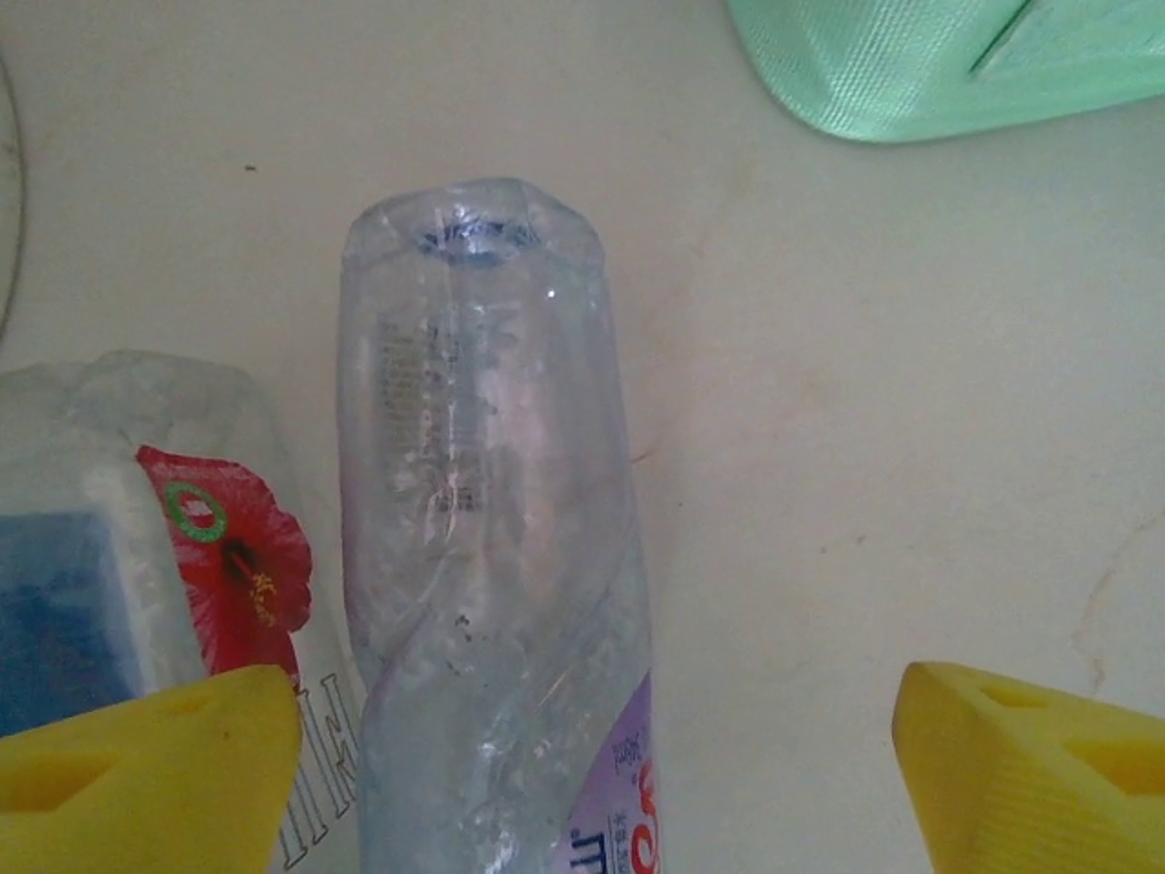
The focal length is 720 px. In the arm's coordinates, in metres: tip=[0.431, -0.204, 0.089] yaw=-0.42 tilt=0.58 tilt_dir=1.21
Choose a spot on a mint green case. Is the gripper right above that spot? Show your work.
Mint green case: pixel (887, 71)
Going straight down, the gripper lands at: (600, 669)
Gap right in the picture ≈ 0.058 m
Gap up in the picture ≈ 0.110 m
Picture right, in the arm's axes = (cos(yaw), sin(yaw)) = (cos(-0.42), sin(-0.42)) = (0.913, -0.408)
Picture up, in the arm's axes = (-sin(yaw), cos(yaw)) = (0.408, 0.913)
Move = gap right × picture right + gap up × picture up = 0.058 × (0.913, -0.408) + 0.110 × (0.408, 0.913) = (0.098, 0.077) m
Target = tip + move = (0.431, -0.204) + (0.098, 0.077) = (0.529, -0.127) m
Distance to move = √(0.098² + 0.077²) = 0.125 m
Lined up (within 0.02 m)? 0.125 ≥ 0.02, so no
